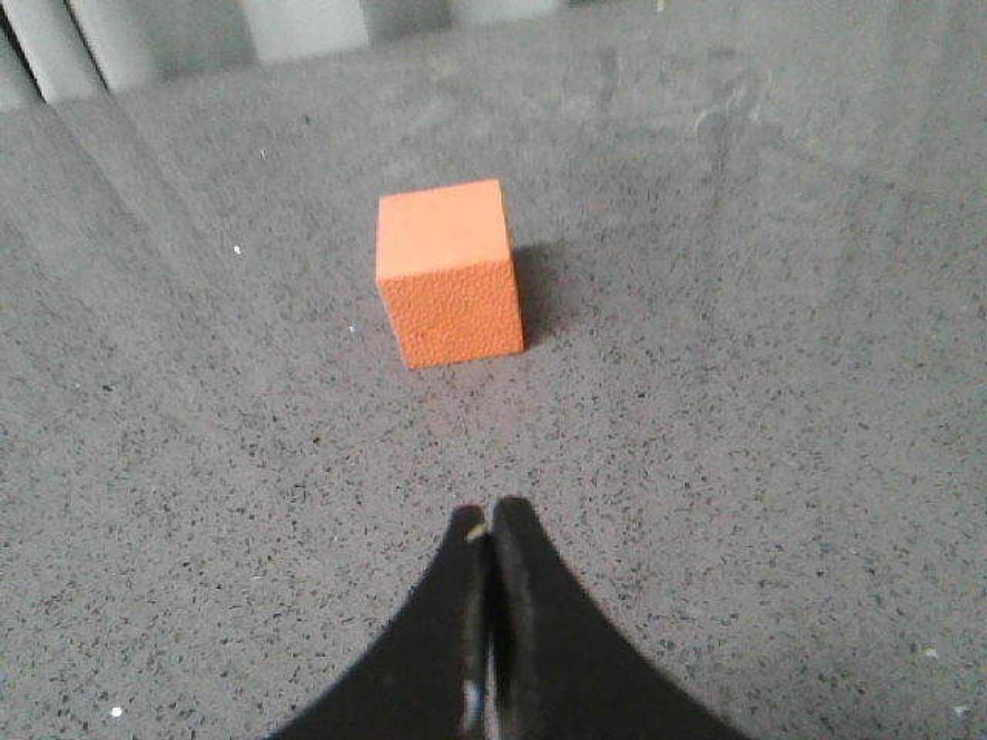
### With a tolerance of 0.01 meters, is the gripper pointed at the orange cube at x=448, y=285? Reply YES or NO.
NO

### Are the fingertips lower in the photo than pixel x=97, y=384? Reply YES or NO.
YES.

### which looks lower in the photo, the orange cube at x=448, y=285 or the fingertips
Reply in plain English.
The fingertips are lower in the photo.

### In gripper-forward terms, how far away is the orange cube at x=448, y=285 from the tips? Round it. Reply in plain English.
0.22 meters more.

